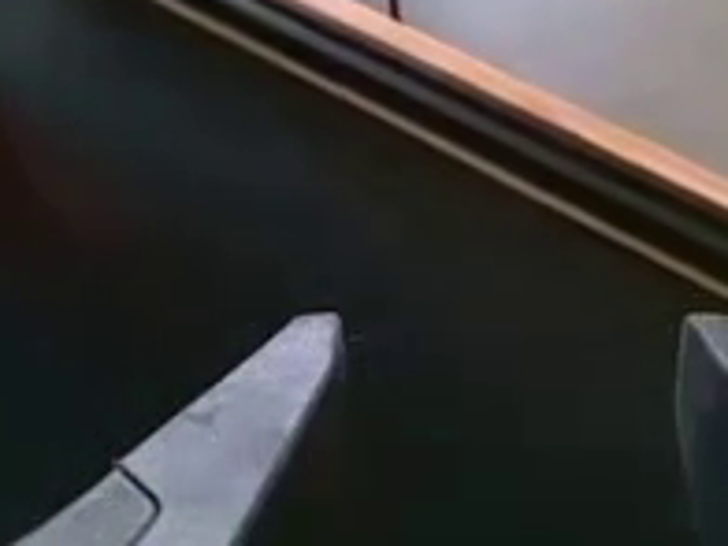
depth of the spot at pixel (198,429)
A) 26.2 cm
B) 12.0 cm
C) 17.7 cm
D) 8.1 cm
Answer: D)
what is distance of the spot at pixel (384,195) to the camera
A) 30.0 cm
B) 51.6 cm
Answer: B)
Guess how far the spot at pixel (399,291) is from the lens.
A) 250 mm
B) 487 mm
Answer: B)
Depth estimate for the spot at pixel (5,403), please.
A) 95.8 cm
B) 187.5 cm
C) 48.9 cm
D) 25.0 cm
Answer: C)
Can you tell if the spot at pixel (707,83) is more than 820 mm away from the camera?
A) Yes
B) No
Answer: A)
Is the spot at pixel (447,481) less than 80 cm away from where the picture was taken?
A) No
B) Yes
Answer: B)
